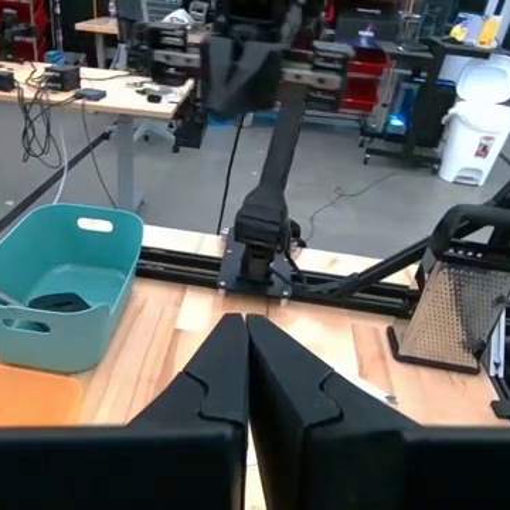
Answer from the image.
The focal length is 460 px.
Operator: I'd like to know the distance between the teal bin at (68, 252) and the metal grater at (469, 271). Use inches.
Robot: 24.5 inches
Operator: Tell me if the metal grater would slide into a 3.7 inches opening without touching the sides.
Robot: Nope
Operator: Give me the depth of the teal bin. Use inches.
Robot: 31.7 inches
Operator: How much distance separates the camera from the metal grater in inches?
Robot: 23.9 inches
